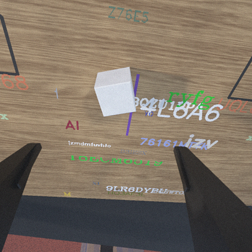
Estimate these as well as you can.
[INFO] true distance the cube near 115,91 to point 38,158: 7 in
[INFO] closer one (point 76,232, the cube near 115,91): the cube near 115,91
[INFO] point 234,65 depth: 7 in
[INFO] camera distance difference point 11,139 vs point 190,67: 2 in
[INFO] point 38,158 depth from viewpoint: 10 in
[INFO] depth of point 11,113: 8 in
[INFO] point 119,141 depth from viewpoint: 9 in
